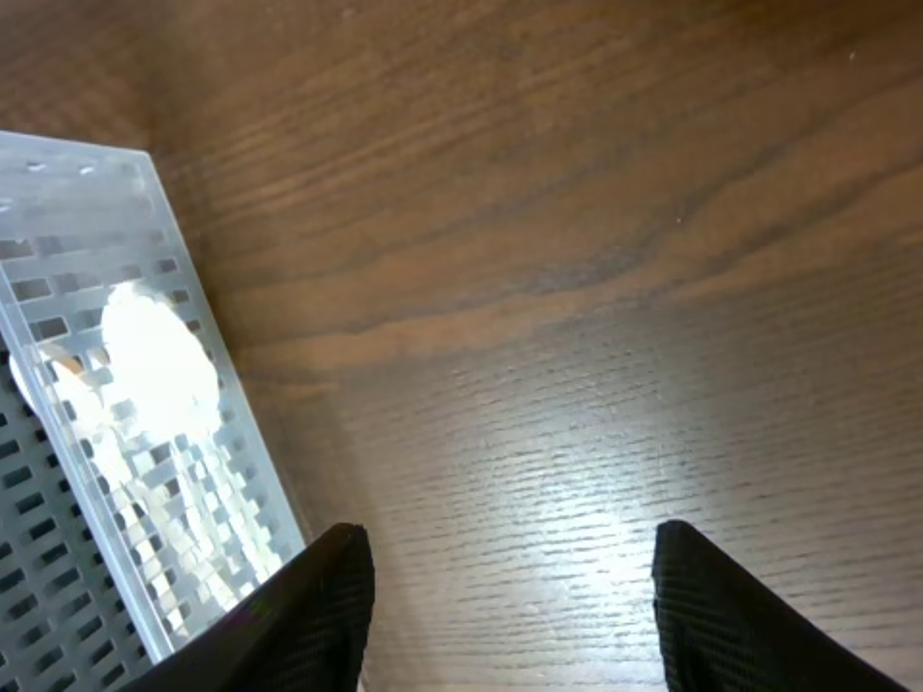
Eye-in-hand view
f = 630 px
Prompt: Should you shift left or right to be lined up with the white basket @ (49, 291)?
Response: Measured against the claw, the white basket @ (49, 291) lies left.

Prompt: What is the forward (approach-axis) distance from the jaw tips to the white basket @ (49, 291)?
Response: Moving straight along its axis, the tool tip reaches the level of the white basket @ (49, 291) after 4.7 inches.

